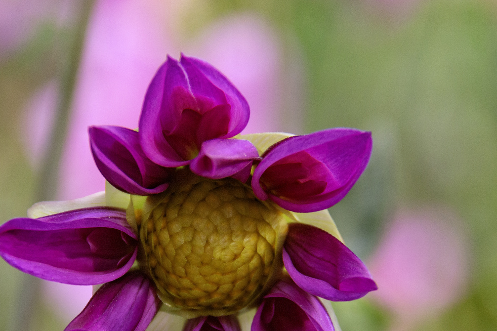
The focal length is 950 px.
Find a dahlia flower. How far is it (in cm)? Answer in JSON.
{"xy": [205, 252], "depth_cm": 13.2}
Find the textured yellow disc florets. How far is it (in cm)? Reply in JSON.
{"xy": [211, 245], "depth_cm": 13.2}
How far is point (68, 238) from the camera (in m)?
0.132
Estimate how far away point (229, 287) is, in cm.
13.4
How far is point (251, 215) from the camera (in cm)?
13.5
